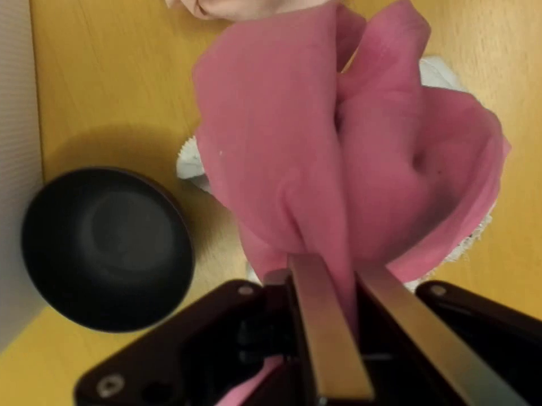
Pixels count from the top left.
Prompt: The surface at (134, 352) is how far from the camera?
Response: Approximately 8.7cm.

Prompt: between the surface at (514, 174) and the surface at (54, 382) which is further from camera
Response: The surface at (54, 382) sits farther back.

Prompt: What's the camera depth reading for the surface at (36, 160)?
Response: It's about 41.9cm away.

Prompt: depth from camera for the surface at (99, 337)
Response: 49.0cm or so.

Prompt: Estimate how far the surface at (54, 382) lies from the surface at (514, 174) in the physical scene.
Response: Around 57.8cm, point to point.

